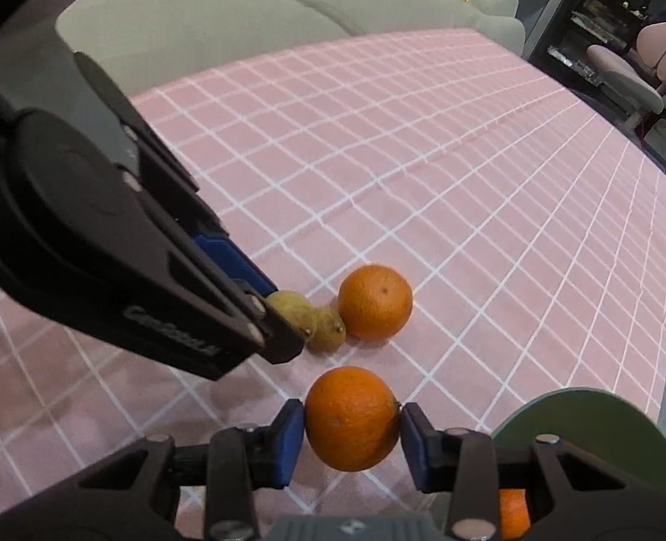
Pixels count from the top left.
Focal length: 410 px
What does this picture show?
A black gripper holds an orange over a pink checked tablecloth, with another robot arm, more fruit and a green bowl-like container nearby.
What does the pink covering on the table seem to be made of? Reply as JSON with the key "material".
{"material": "fabric"}
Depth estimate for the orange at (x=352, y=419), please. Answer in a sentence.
Relative to the camera, the orange at (x=352, y=419) sits at a depth of 13.1 cm.
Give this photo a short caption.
Robot gripper holding an orange
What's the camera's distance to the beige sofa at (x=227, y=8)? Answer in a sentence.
The camera is separated from the beige sofa at (x=227, y=8) by 57.1 cm.
